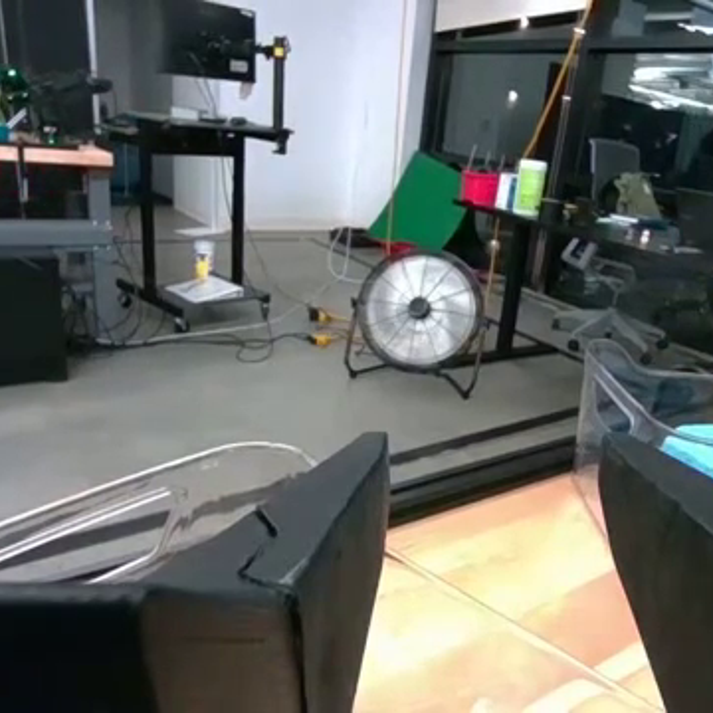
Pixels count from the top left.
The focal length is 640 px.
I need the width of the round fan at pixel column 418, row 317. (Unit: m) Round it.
About 0.46 metres, judging by the image.
